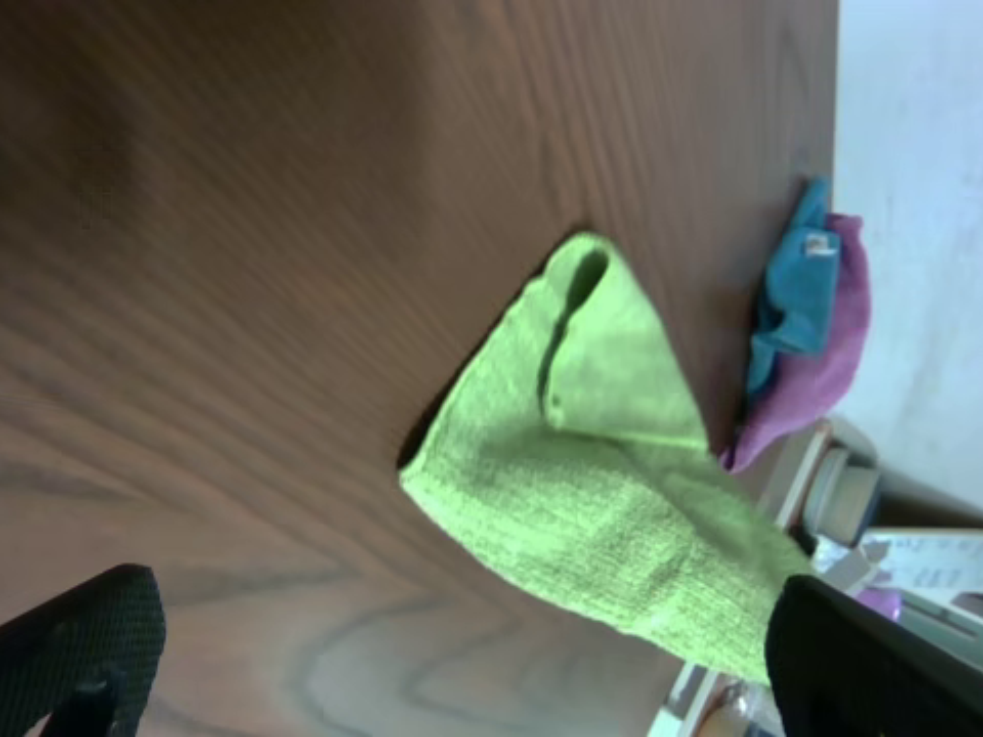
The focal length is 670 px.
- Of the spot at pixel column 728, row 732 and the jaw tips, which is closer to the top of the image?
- The jaw tips are closer to the top edge than the spot at pixel column 728, row 732.
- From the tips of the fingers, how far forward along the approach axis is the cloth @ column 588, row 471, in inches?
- That'd be 7.9 inches.
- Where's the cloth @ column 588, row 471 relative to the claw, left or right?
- Going by the photo, right.
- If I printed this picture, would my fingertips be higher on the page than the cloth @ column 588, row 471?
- No.
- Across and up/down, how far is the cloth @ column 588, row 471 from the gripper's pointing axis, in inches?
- Shift 2.5 inches to the right and 4.6 inches down.
